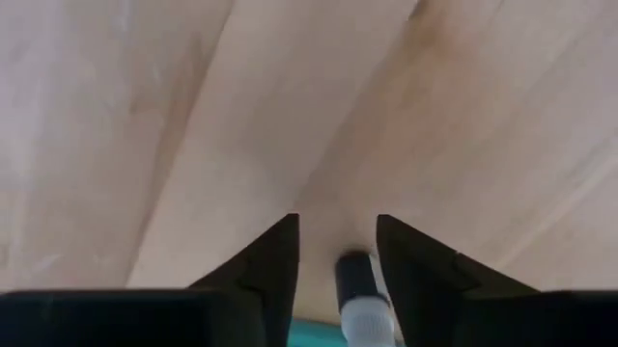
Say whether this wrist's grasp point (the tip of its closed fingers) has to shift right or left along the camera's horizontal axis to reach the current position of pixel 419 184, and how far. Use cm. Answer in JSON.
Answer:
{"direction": "right", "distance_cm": 3.1}

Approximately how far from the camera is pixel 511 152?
0.113m

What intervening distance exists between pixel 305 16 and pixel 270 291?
0.253 ft

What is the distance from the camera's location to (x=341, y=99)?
0.341 feet

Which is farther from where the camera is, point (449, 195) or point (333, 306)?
point (333, 306)

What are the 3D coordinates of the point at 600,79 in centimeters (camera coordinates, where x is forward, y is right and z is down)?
(10.1, 9.4, -3.2)

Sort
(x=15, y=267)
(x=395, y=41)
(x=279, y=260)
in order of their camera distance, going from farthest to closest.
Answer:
1. (x=15, y=267)
2. (x=395, y=41)
3. (x=279, y=260)

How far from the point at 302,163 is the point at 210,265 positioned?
0.065 m

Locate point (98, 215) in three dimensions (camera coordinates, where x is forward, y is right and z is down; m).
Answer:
(0.125, -0.087, 0.016)

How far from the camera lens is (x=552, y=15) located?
92mm

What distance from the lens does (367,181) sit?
118mm

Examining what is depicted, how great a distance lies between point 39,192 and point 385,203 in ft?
0.444

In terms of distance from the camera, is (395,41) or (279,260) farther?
(395,41)

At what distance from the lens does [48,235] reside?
0.427ft

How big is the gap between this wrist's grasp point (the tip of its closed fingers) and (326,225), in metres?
0.018

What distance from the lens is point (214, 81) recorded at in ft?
0.333

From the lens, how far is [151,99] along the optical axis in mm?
104

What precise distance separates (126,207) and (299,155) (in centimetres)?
7.3

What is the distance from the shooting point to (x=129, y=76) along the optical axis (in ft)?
0.330

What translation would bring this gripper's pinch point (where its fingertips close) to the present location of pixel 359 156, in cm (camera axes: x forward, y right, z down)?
(0.4, 0.7, -2.6)

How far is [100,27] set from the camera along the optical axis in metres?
0.094

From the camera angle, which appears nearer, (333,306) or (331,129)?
(331,129)

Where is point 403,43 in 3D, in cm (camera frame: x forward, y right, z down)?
(9.6, 2.8, -4.1)

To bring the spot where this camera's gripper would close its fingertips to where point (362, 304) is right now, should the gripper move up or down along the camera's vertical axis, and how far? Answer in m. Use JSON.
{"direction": "down", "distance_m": 0.024}

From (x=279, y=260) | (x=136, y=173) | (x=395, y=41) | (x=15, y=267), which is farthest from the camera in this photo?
(x=15, y=267)

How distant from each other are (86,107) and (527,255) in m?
0.183

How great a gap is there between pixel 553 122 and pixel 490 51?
3.6 cm
